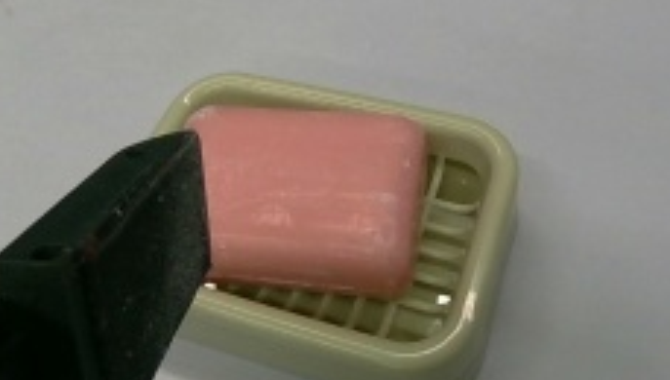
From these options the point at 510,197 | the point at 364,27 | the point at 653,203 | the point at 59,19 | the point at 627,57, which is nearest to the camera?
the point at 510,197

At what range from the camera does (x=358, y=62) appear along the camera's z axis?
0.27 meters

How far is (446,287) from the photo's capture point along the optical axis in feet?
0.62

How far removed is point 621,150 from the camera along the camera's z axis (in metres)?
0.22

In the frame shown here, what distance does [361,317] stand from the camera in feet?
0.60

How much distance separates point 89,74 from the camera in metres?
0.29

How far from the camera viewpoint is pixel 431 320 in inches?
7.08

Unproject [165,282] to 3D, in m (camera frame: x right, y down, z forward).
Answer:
(-0.021, 0.012, 0.085)

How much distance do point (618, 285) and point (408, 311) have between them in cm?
7.1

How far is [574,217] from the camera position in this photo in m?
0.21

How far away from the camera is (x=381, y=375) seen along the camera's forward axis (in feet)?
0.57

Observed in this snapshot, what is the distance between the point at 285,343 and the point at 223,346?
32mm

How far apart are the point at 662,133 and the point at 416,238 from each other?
11.1cm

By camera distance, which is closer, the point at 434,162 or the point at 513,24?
the point at 434,162

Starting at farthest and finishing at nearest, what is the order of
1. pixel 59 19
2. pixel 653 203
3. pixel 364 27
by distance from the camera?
pixel 59 19, pixel 364 27, pixel 653 203

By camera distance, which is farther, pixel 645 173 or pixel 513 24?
pixel 513 24

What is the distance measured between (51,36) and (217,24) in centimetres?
8.1

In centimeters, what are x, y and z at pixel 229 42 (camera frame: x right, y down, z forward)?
(-4.6, -6.7, 28.8)

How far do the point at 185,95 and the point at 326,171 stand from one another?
0.07 meters

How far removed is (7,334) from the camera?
70 mm

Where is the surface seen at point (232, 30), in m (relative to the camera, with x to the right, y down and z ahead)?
(-0.046, -0.073, 0.292)
